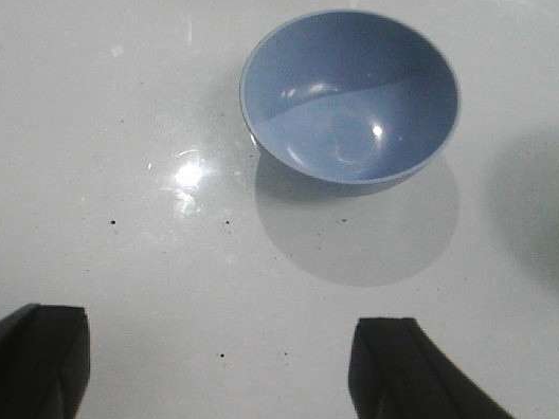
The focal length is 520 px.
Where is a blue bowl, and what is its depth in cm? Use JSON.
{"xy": [348, 97], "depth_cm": 38.0}
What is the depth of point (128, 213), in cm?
35.8
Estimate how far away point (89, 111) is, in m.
0.395
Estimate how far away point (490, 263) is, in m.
0.331
